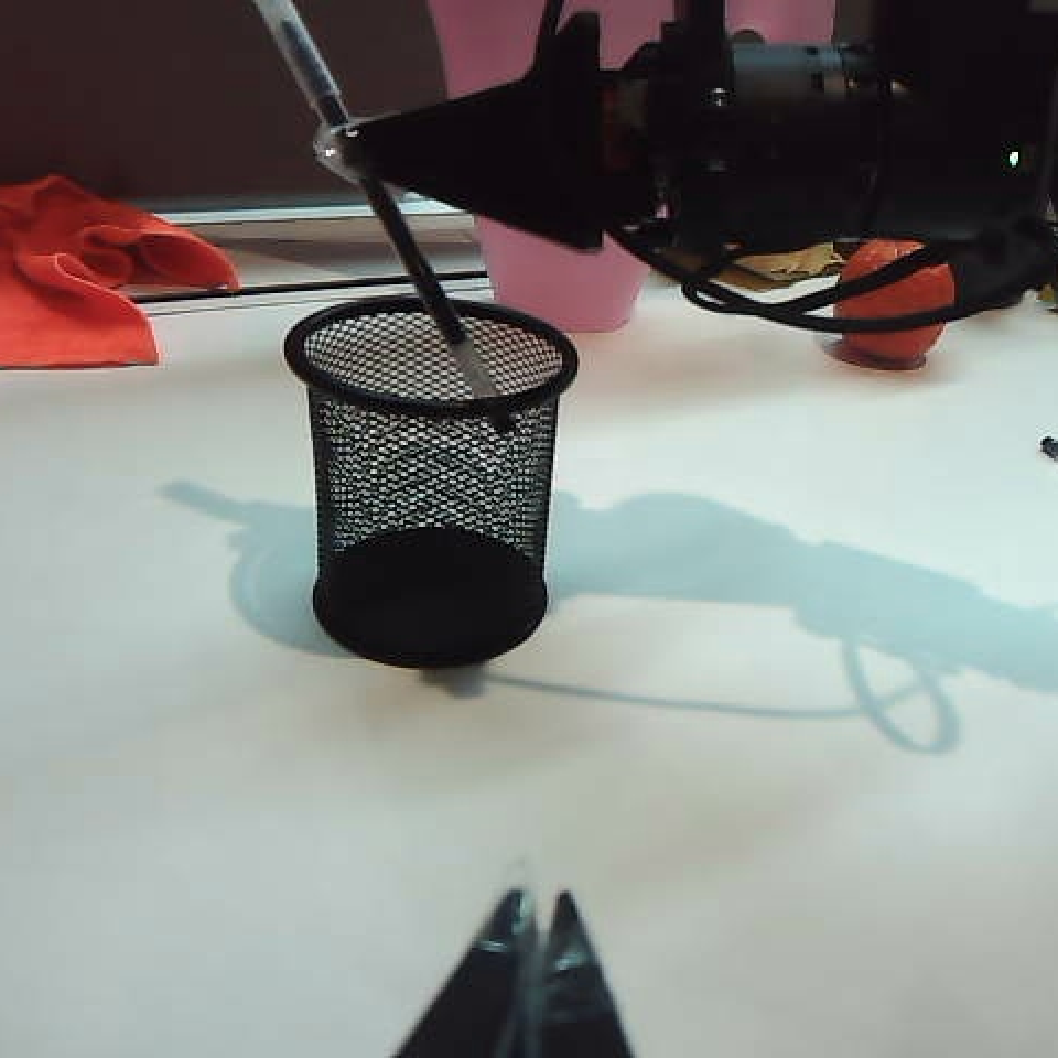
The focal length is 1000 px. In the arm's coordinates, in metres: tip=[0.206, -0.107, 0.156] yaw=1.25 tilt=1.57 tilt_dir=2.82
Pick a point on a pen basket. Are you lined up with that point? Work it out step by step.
Pen basket: at (430, 510)
Where the gripper would land if it went straight down: below the picture
Gap right in the picture ≈ -0.051 m
Gap up in the picture ≈ 0.211 m
Picture right, in the arm's axes = (cos(yaw), sin(yaw)) = (cos(1.25), sin(1.25)) = (0.315, 0.949)
Picture up, in the arm's axes = (-sin(yaw), cos(yaw)) = (-0.949, 0.315)
Move = gap right × picture right + gap up × picture up = -0.051 × (0.315, 0.949) + 0.211 × (-0.949, 0.315) = (-0.216, 0.018) m
Goal = tip + move = (0.206, -0.107) + (-0.216, 0.018) = (-0.010, -0.089) m
Distance to move = √((-0.216)² + 0.018²) = 0.217 m
Lined up (within 0.02 m)? 0.217 ≥ 0.02, so no
